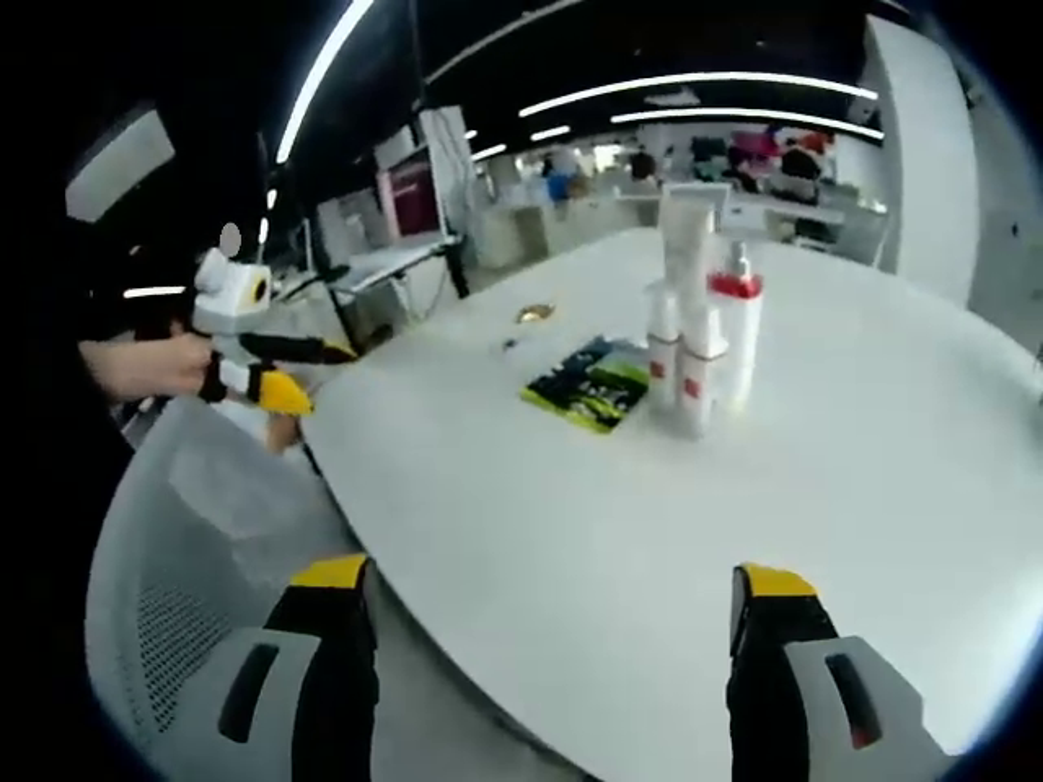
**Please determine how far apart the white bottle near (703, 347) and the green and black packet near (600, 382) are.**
14.4 centimetres

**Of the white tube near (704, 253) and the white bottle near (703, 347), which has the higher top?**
The white tube

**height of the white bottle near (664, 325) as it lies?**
11.6 centimetres

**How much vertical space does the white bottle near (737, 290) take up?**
13.4 centimetres

